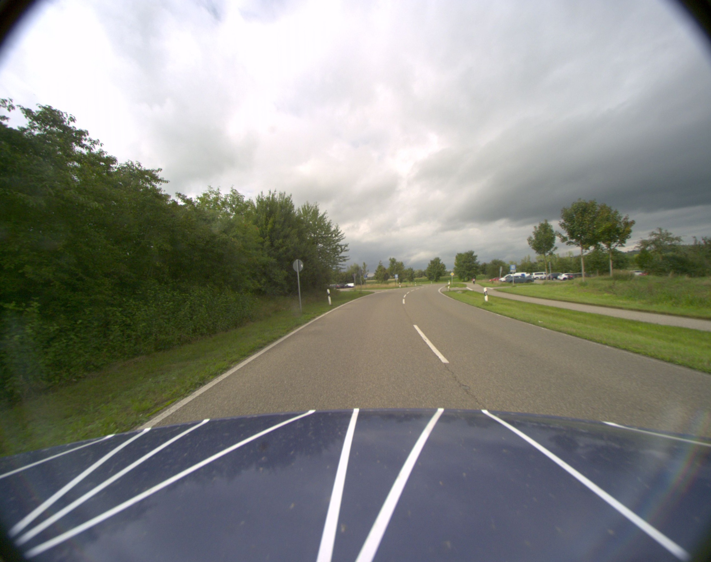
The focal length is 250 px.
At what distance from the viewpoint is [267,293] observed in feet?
51.1

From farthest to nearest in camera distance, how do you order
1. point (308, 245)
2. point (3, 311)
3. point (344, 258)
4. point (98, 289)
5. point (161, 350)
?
1. point (344, 258)
2. point (308, 245)
3. point (161, 350)
4. point (98, 289)
5. point (3, 311)

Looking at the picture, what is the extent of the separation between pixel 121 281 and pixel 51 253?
210 cm

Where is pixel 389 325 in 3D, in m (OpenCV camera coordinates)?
(1.20, 1.53, 9.26)

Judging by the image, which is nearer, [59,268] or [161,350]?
[59,268]

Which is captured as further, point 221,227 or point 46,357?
point 221,227

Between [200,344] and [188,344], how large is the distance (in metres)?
0.38

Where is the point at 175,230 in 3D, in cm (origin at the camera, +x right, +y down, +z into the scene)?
(-504, -147, 695)

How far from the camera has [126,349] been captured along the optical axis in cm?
574

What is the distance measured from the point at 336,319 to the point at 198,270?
19.9 ft

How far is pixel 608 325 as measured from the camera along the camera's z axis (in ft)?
28.9

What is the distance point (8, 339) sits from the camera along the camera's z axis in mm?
3927

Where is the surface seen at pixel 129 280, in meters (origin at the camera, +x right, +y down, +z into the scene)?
(-7.02, -0.10, 7.71)

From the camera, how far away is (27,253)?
13.6 feet

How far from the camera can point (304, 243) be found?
20511mm

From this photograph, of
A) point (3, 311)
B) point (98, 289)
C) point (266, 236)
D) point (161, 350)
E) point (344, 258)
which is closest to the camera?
point (3, 311)

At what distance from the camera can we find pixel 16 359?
3720 millimetres

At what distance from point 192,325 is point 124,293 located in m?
2.38

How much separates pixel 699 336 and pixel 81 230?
14618mm

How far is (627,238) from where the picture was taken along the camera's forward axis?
2334 cm

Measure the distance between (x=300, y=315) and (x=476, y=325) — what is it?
25.1ft

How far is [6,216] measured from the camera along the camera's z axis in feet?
14.8

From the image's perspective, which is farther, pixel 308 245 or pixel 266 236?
pixel 308 245
